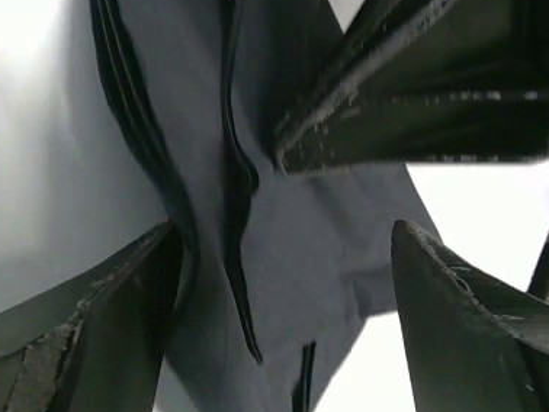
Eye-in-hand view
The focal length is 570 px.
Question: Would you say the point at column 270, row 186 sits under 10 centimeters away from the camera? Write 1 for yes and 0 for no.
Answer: 0

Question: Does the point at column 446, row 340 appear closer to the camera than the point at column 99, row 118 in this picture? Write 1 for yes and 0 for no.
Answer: 1

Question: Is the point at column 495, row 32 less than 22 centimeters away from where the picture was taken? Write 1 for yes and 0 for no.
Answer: 1

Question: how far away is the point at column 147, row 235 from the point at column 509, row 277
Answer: 29.8 centimeters

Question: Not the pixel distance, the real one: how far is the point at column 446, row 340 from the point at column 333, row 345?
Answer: 11.4 centimeters

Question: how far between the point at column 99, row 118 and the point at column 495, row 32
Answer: 10.6 centimeters

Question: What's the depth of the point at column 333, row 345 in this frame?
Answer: 21.2 centimeters

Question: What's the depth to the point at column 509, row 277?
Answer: 36.8 centimeters

